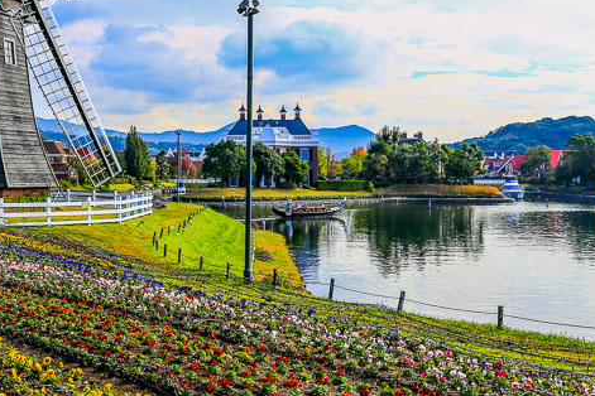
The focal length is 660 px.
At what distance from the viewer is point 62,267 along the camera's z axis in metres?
17.5

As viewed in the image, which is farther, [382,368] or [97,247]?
[97,247]

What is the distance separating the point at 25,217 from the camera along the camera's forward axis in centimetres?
2557

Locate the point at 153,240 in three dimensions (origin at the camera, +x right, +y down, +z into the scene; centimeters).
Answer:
(-618, 181, 2805)

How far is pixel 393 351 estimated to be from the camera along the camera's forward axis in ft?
39.8

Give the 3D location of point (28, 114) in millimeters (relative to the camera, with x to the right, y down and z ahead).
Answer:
(-12109, -3729, 28331)

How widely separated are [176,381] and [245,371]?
1255mm

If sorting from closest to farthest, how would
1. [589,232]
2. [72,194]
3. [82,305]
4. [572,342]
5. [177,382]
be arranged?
[177,382] → [82,305] → [572,342] → [72,194] → [589,232]

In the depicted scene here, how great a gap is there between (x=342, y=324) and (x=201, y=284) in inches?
226

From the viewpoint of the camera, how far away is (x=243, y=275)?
77.3 feet

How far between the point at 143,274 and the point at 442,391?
10.5 m

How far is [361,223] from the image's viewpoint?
2636 inches

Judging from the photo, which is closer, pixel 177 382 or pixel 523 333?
pixel 177 382

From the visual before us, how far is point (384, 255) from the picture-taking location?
42.1 metres

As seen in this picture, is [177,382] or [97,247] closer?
[177,382]

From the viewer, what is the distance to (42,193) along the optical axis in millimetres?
28411

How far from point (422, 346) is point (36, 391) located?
6837mm

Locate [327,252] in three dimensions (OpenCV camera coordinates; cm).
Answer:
(181, 347, 4404)

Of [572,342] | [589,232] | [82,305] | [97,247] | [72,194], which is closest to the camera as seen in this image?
[82,305]

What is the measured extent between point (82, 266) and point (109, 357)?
8.22 metres

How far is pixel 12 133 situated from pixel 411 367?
71.5 feet

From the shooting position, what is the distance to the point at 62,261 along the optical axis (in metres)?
18.5

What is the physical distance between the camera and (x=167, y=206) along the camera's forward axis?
47.0 meters
